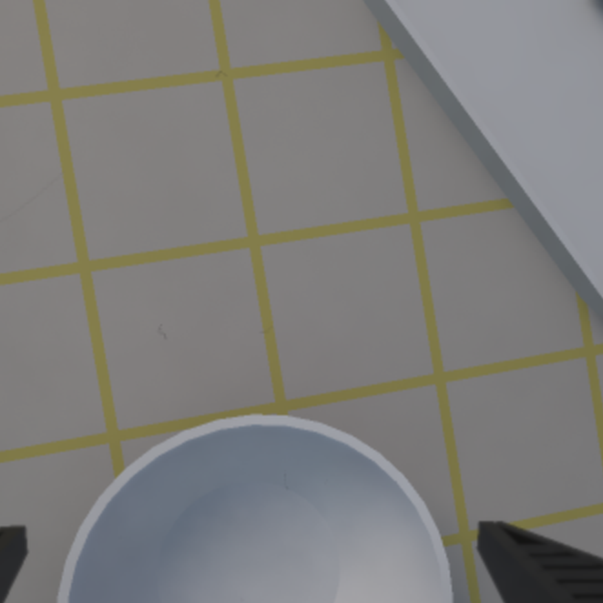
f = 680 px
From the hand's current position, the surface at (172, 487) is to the left.
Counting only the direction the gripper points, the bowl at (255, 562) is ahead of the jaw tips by 120 millimetres.
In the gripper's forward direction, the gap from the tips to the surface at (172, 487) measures 116 millimetres.
